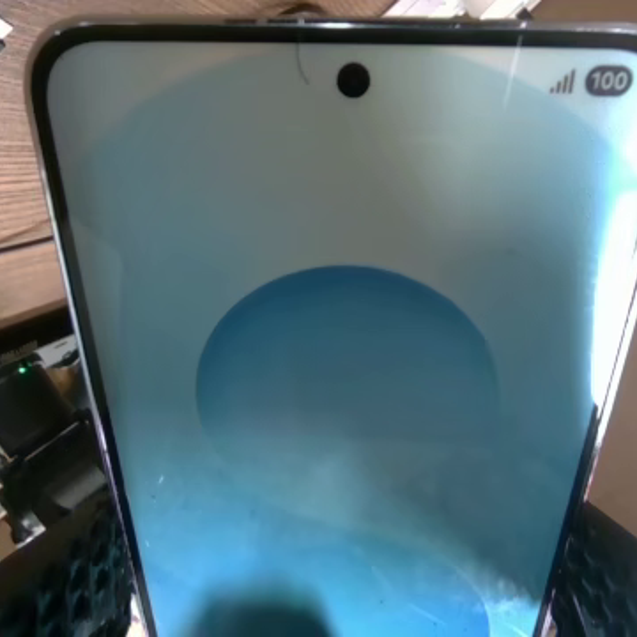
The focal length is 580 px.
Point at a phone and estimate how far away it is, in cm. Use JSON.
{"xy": [356, 195], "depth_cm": 6.9}
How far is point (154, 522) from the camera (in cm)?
9.1
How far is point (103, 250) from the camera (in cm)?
7.3
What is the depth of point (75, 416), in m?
0.479
